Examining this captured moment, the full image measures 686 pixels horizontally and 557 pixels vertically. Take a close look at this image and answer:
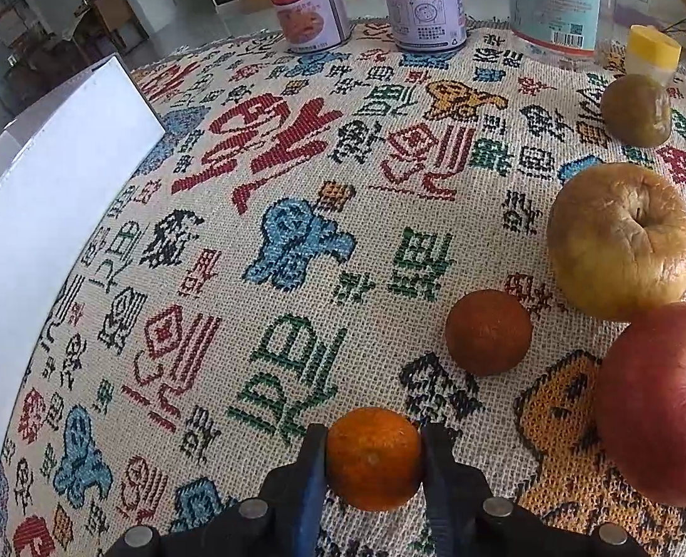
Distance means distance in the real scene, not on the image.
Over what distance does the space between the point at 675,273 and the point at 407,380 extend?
11.2 centimetres

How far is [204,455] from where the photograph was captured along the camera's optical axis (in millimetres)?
151

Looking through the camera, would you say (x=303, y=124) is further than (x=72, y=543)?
Yes

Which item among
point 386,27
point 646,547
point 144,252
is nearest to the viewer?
point 646,547

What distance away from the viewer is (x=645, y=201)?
106 millimetres

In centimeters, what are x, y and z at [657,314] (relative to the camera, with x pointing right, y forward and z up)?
(9.5, 8.9, -0.7)

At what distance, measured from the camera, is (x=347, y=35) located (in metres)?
0.333

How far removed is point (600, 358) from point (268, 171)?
0.214 meters

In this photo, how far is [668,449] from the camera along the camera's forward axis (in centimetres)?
7.0

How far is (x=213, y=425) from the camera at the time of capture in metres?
0.158

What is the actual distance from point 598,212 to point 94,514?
27.1 centimetres

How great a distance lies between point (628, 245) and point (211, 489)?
0.618 feet

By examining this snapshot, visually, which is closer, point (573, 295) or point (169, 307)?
point (573, 295)

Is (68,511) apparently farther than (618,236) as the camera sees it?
Yes

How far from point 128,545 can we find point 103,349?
18.2 cm

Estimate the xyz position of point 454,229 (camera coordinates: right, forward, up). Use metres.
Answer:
(0.053, 0.179, 0.024)

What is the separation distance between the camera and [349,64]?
0.298 metres

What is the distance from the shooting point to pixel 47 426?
0.188m

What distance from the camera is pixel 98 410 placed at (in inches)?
7.10

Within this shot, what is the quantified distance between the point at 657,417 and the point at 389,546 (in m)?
0.102

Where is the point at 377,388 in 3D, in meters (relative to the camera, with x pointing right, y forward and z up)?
(0.014, 0.148, -0.043)

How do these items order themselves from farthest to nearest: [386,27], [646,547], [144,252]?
1. [386,27]
2. [144,252]
3. [646,547]

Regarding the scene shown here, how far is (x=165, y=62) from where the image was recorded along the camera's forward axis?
49.3 centimetres
